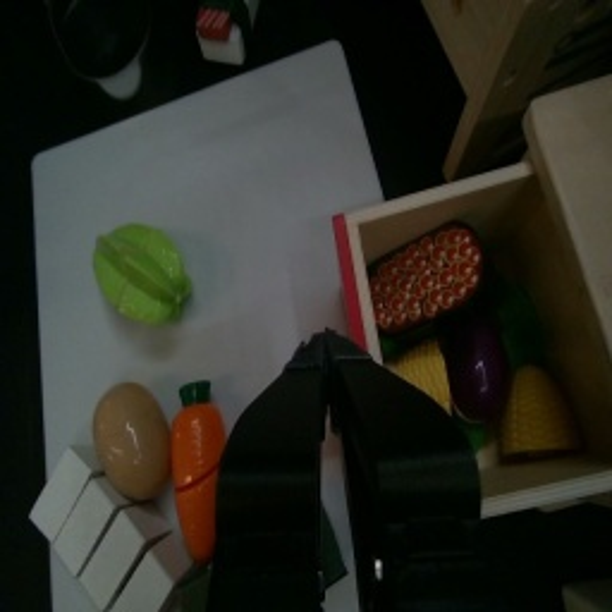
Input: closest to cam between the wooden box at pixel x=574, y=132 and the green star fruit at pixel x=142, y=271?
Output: The wooden box is closer to the camera.
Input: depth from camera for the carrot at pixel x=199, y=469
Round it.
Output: 23 cm.
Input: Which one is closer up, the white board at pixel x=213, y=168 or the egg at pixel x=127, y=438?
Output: The egg is the nearer one.
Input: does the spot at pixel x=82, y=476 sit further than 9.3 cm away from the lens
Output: yes
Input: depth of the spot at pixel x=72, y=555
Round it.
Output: Maybe 21 cm.
